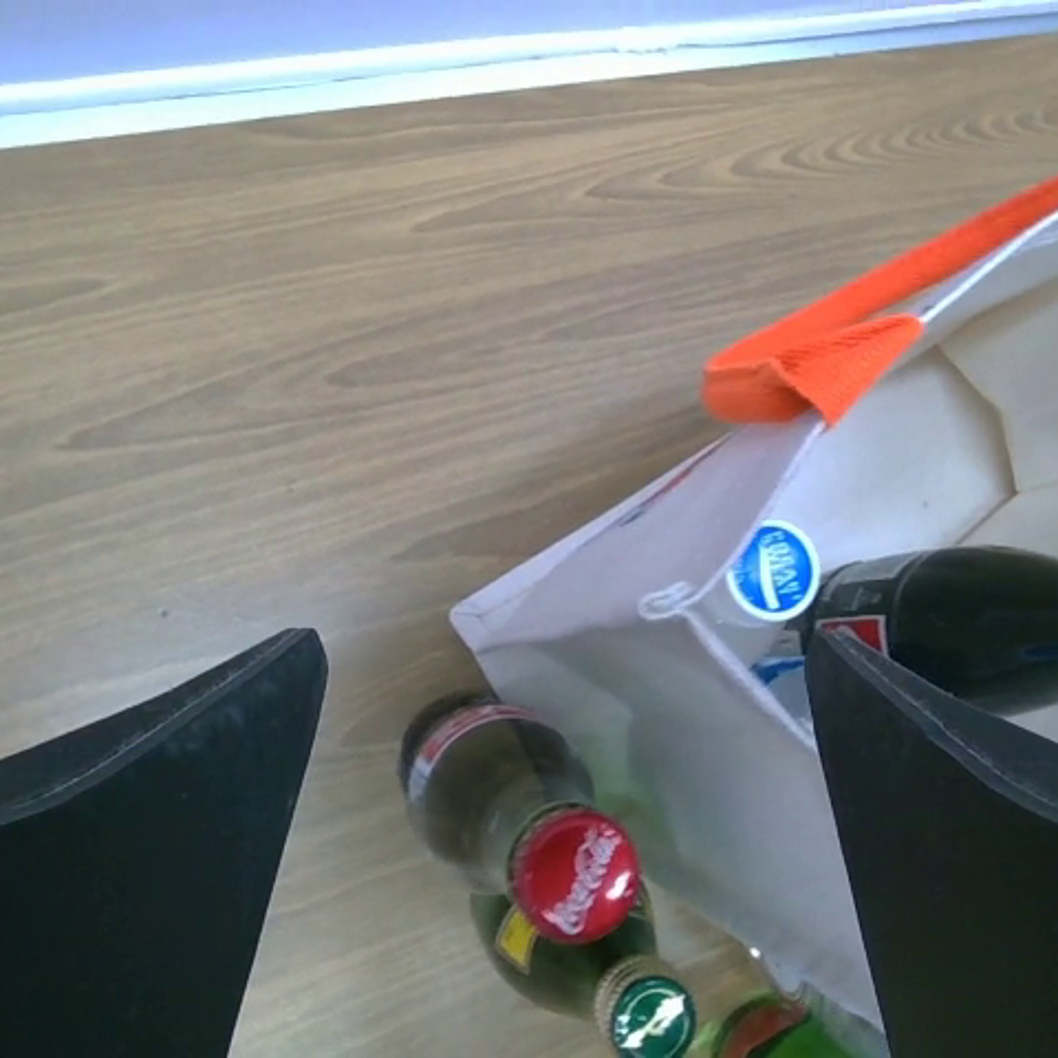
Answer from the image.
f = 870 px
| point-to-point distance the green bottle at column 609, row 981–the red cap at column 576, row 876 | 9 cm. |
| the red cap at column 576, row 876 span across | 3 cm. |
